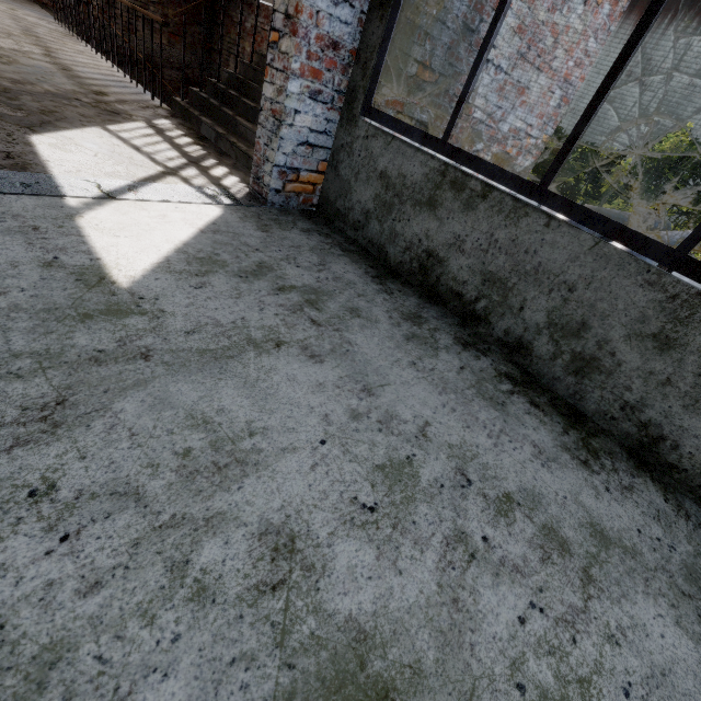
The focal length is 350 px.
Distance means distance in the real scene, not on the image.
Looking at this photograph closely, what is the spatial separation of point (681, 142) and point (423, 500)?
2668cm

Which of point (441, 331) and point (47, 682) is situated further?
point (441, 331)

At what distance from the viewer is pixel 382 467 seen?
1.28 meters

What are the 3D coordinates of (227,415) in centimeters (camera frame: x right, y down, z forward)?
(-43, 23, 123)

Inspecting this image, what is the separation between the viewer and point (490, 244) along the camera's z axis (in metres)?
2.17

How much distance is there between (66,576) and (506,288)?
2289mm

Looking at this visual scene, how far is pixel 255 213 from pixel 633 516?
9.49ft

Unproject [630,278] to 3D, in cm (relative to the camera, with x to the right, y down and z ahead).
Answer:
(138, -35, 173)

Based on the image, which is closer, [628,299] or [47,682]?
[47,682]

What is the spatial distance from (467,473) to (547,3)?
4.63m

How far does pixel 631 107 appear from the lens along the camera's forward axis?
6075 cm

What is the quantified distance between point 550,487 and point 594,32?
18.4ft

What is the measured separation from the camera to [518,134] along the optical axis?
459 centimetres

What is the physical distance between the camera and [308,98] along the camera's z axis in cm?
252

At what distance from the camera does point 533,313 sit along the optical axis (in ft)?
6.84

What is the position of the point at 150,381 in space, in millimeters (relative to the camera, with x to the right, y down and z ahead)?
(-706, 110, 1238)

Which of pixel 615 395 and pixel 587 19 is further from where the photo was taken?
pixel 587 19

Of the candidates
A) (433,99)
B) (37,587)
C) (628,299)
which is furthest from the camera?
(433,99)

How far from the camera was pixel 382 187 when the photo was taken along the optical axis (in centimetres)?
264

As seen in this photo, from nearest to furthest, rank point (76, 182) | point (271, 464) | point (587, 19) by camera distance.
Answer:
point (271, 464), point (76, 182), point (587, 19)

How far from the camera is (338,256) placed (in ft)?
8.46

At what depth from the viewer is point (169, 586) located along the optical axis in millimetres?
824

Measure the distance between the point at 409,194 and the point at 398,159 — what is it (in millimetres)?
260
